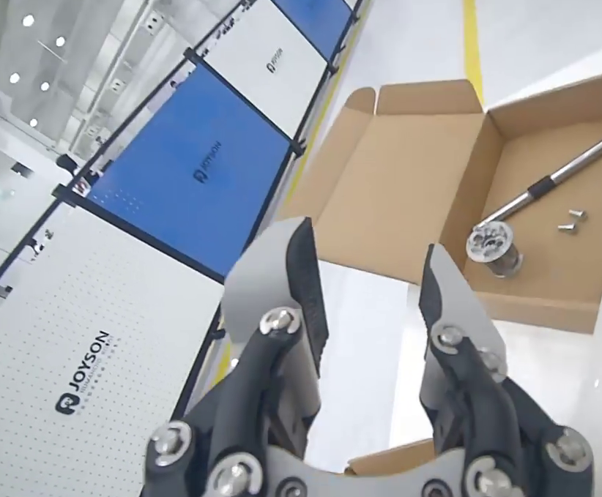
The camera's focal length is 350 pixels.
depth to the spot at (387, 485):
2.3 inches.
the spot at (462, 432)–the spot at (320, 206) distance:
20.1 inches.
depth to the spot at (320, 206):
22.4 inches.
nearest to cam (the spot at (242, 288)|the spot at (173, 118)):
The spot at (242, 288).
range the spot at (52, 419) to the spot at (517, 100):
46.8 inches.
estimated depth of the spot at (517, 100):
18.7 inches.
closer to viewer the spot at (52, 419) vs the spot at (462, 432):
The spot at (462, 432).
